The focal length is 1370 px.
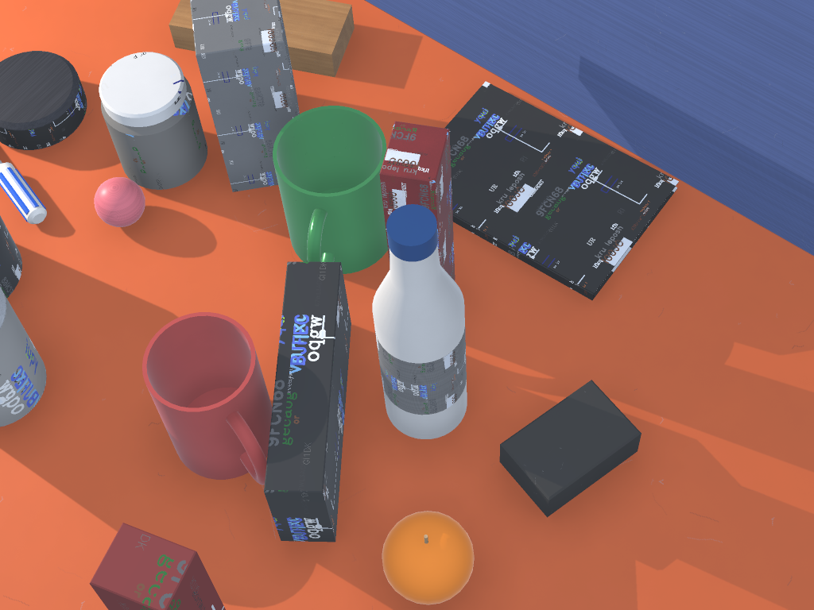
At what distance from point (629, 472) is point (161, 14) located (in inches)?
23.13

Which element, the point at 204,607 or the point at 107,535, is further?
the point at 107,535

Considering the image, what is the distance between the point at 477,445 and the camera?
0.991 metres

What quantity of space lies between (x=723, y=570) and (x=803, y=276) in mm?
250

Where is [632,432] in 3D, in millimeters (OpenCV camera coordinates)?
(156, 89, 954)

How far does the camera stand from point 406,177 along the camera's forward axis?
2.904 ft

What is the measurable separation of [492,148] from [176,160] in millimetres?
254

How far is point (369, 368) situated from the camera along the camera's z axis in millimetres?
1028

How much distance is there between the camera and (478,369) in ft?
3.354

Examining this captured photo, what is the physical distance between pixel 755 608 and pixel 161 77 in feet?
1.914

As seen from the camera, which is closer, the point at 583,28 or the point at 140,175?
the point at 140,175

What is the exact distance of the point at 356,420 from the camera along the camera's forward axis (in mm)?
1006

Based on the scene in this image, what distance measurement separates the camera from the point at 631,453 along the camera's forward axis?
975 millimetres

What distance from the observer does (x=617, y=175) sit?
1.095 m

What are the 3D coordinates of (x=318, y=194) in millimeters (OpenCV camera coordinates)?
(-63, -79, 984)

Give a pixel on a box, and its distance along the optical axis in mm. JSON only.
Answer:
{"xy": [246, 83], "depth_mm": 1008}

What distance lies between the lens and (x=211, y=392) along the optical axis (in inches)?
40.11

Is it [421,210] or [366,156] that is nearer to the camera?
[421,210]
